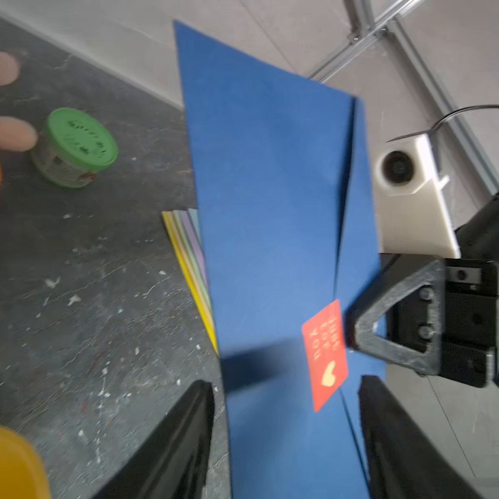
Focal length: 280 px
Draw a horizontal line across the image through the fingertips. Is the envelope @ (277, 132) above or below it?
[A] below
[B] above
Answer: [B]
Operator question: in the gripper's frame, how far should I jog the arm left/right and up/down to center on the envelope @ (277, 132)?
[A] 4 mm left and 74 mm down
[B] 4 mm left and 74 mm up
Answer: [B]
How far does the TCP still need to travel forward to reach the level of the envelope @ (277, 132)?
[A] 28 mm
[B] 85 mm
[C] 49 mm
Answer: [C]
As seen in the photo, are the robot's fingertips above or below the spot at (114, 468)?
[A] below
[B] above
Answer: [B]
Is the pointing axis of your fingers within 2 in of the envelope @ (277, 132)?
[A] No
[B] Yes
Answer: [A]
